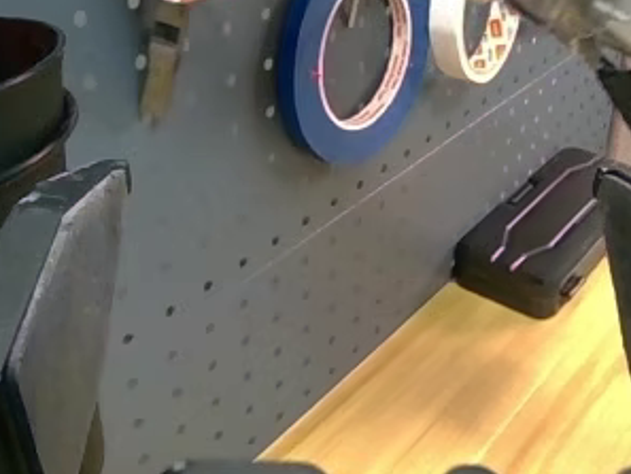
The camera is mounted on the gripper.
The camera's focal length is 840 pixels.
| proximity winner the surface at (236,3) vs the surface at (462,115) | surface at (236,3) |
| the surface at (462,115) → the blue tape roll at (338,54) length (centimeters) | 16.0 |
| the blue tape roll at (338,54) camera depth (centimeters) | 41.8 |
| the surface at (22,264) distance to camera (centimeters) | 9.6 |
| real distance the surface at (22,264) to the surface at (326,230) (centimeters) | 37.3 |
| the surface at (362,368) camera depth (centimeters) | 54.8 |
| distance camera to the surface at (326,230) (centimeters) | 46.8 |
